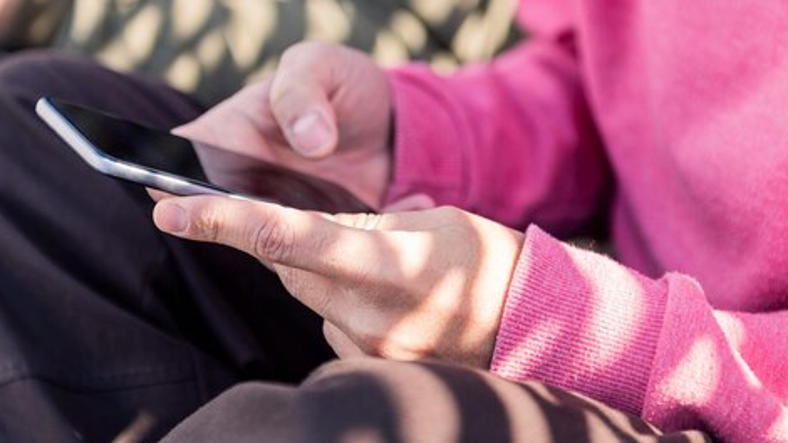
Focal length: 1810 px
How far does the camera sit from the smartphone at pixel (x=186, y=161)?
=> I'd estimate 68.5 cm.
